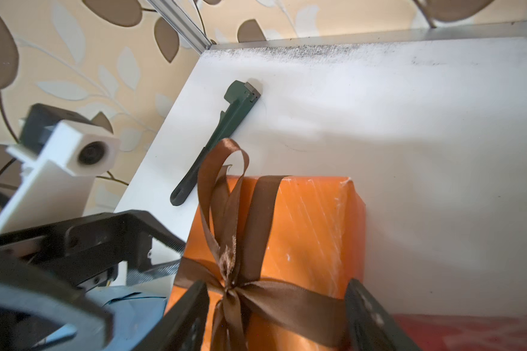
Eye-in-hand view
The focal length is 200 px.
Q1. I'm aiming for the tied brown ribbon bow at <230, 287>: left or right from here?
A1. left

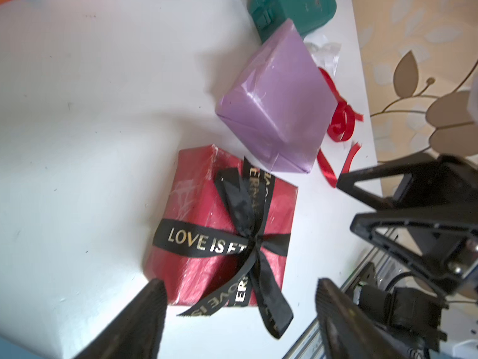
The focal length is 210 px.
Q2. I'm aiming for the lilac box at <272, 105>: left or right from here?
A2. right

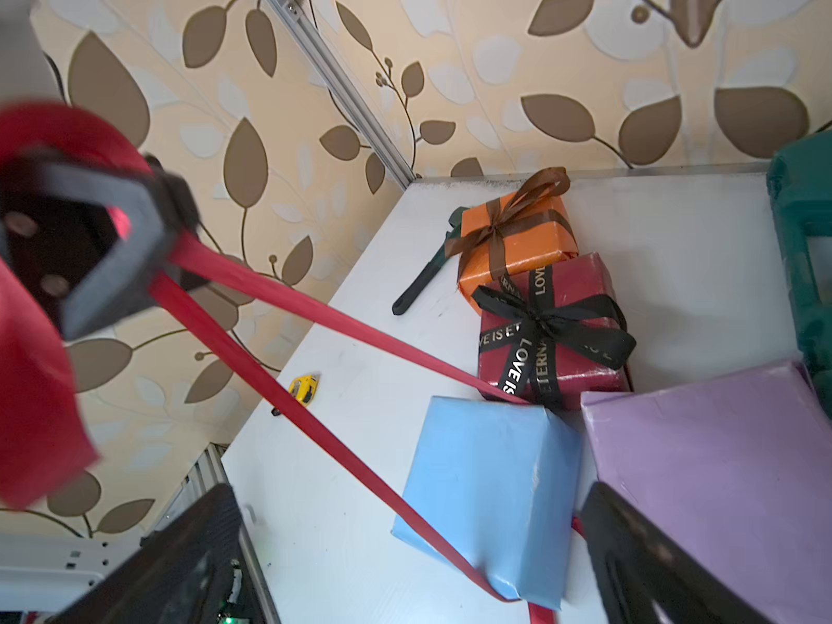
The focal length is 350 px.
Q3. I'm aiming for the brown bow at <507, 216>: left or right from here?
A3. right

